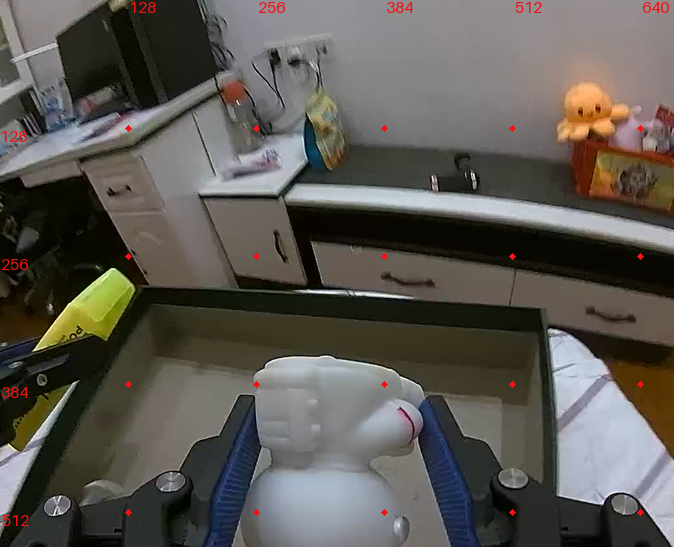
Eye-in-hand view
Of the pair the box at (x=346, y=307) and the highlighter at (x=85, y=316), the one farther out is the box.
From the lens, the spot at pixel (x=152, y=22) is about 92.3 centimeters away.
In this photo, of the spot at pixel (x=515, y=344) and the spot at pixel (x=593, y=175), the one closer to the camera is the spot at pixel (x=515, y=344).
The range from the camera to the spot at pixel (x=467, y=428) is 20.6 centimeters.
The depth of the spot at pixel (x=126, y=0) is 85.0 centimeters.
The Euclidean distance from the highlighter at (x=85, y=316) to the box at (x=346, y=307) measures 14.6 centimeters.
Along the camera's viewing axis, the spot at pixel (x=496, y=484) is 6.9 centimeters out.
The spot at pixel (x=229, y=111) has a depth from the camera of 123.4 centimeters.
